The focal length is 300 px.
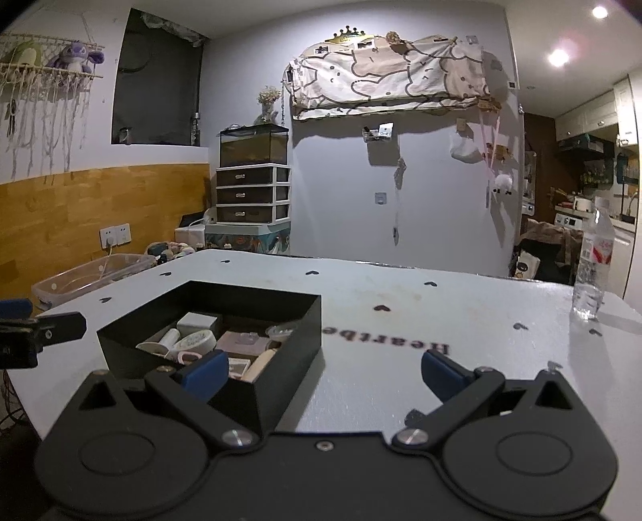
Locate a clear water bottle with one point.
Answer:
(594, 261)

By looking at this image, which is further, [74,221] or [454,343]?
[74,221]

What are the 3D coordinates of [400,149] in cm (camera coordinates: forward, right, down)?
(125.9, 33.5, -59.5)

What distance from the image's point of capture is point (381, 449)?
53 millimetres

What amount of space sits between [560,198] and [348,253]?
270.2 centimetres

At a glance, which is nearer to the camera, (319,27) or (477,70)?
(477,70)

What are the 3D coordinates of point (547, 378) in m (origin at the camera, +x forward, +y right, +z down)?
(0.071, 0.069, 0.031)

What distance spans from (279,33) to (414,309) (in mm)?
1662

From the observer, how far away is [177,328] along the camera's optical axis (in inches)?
13.91

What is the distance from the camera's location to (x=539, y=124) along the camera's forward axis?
7.869 ft

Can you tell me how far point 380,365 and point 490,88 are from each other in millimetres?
1328

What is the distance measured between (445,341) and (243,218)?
120.9 centimetres

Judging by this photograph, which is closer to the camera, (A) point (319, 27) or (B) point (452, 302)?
(B) point (452, 302)

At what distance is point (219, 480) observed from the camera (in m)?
0.042

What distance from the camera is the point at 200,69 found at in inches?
56.49

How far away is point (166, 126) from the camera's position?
4.300 ft

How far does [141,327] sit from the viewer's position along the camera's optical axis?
308mm

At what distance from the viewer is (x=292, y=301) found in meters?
0.360
